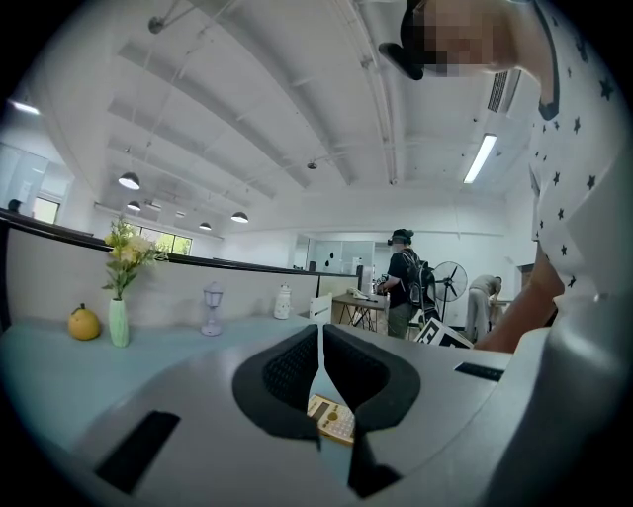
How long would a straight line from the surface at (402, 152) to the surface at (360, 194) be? 162 cm
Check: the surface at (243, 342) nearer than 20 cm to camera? No
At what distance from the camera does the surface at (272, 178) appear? 409 cm
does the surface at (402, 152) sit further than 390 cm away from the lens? No
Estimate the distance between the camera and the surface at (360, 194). 381 cm
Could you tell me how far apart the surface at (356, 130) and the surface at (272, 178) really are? 274 cm
